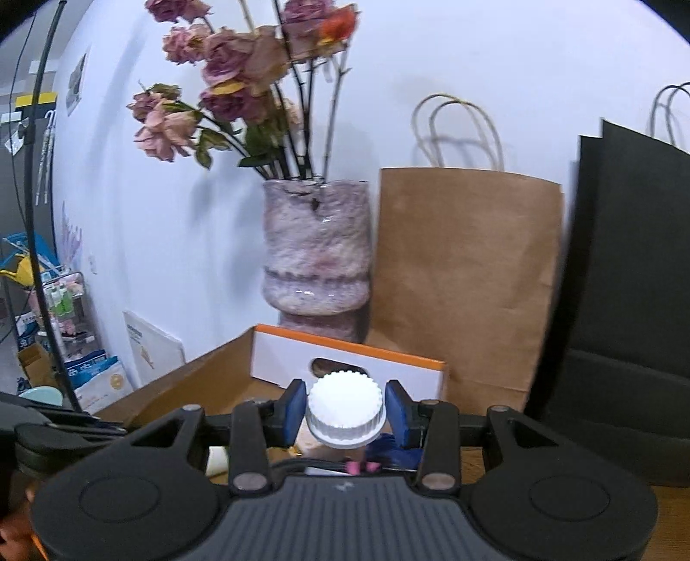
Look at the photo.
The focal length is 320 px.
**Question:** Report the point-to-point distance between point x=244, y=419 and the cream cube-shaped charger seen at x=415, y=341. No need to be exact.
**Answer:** The camera can't see the cream cube-shaped charger from here.

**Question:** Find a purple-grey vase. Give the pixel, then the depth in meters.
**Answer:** x=317, y=255, 0.33 m

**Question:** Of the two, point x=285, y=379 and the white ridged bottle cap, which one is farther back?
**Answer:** point x=285, y=379

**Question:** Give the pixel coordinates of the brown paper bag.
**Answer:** x=466, y=276

